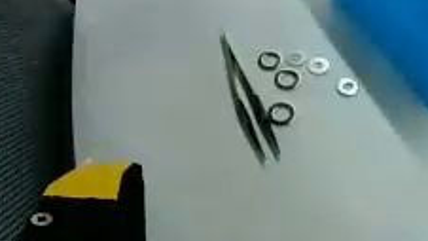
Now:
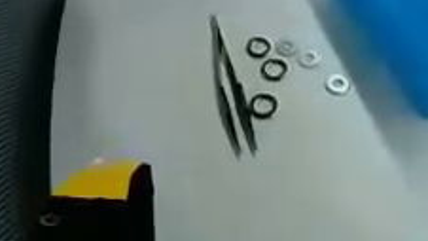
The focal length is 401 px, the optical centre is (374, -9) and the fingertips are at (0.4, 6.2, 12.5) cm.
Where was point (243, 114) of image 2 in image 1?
[263, 123]
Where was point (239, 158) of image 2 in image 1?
[264, 165]
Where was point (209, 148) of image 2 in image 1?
[233, 159]
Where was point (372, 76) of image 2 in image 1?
[379, 77]
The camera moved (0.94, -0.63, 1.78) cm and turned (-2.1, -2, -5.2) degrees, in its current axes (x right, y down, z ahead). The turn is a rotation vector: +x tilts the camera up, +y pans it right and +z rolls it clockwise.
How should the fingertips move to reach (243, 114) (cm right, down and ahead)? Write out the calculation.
In image 1: (263, 123)
Lens distortion: large, but it mostly cancels out here
Without the rotation = (263, 123) rotated by (2.1, 2, 5.2) degrees = (268, 96)
Parallax in x = 268 - 243 = 25 px
Pixels from centre = 268 - 374 = -106 px
Depth = (focal length * move right - pixels from centre * move ahead) / parallax = (401 * 0.94 - (-106) * 1.78) / 25 = (376.94 - (-188.68)) / 25 = 565.62 / 25 = 22.6 cm
Right of the camera ≈ -8.0 cm
Down from the camera ≈ 7.4 cm
Offset = (right, down, depth) - fingertips = (-8.0, 7.4, 22.6) - (0.4, 6.2, 12.5) = (-8.4, 1.2, 10.1) cm
Between the fingers? no
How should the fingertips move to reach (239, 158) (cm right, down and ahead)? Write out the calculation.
In image 1: (264, 165)
Lens distortion: too large to triangulate
Estimated depth ≈ 20.9 cm
Right of the camera ≈ -7.9 cm
Down from the camera ≈ 9.7 cm
Offset = (right, down, depth) - fingertips = (-7.9, 9.7, 20.9) - (0.4, 6.2, 12.5) = (-8.3, 3.5, 8.4) cm
Between the fingers? no
